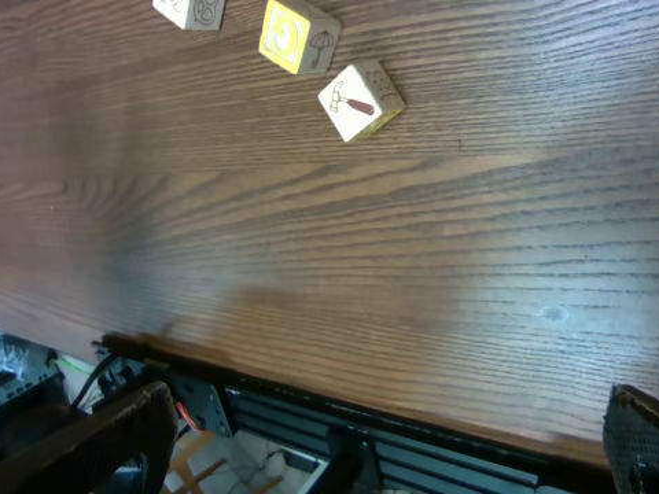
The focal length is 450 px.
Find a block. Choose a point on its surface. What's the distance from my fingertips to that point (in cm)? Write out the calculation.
Where the fingertips would meet: at (386, 408), depth ≈ 9.5 cm
Block: at (301, 32), depth ≈ 23.3 cm
Forward = object depth − fingertip depth = 23.3 − 9.5 = 13.8 cm
Right of the fingertips ≈ -4.5 cm
Down from the fingertips ≈ -14.7 cm
Distance = √(forward² + right² + down²) = √(13.8² + (-4.5)² + (-14.7)²) = 20.7 cm
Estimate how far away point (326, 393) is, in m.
0.39
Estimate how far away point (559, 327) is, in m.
0.26
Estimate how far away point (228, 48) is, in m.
0.30
